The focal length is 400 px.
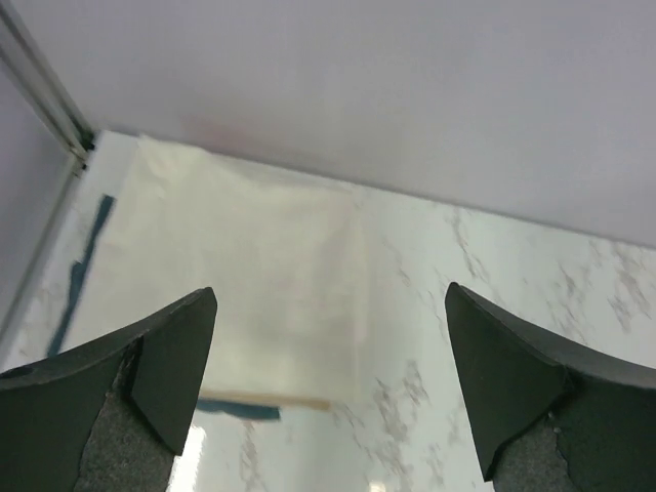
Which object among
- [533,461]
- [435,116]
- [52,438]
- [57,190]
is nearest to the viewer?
[52,438]

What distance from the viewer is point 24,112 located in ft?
1.397

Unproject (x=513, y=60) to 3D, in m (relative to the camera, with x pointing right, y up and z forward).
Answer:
(0.149, 0.155, 0.329)

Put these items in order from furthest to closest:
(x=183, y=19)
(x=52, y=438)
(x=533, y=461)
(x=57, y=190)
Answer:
(x=57, y=190) > (x=183, y=19) > (x=533, y=461) > (x=52, y=438)

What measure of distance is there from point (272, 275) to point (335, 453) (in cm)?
21.1

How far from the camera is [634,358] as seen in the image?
1.754 feet

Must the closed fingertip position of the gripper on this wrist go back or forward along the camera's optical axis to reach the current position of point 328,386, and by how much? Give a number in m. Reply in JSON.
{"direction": "forward", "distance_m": 0.201}

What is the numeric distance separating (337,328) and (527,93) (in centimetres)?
27.4

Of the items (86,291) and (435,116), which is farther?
(435,116)

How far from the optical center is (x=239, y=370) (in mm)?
344

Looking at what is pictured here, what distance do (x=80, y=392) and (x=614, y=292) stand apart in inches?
26.17

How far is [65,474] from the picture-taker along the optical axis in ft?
0.231

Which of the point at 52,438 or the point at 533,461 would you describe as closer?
the point at 52,438

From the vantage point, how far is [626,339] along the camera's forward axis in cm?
54.2

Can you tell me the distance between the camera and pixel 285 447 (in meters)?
0.424

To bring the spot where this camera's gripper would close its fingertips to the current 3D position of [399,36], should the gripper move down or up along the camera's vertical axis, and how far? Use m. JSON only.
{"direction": "up", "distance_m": 0.191}

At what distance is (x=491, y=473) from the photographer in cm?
10.8

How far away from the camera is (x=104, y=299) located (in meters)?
0.345

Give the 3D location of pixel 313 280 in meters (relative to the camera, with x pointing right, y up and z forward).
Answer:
(-0.020, -0.031, 0.386)

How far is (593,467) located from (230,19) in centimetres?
37.3

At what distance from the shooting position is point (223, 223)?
389mm

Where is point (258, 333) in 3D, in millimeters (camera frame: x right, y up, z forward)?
(-67, -76, 358)

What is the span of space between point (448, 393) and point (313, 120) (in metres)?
0.352

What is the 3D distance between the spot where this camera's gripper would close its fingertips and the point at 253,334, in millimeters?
227

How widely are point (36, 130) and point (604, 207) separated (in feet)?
2.297

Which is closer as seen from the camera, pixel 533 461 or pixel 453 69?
pixel 533 461

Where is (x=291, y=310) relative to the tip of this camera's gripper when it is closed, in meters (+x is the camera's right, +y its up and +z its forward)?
(-0.037, -0.039, 0.222)
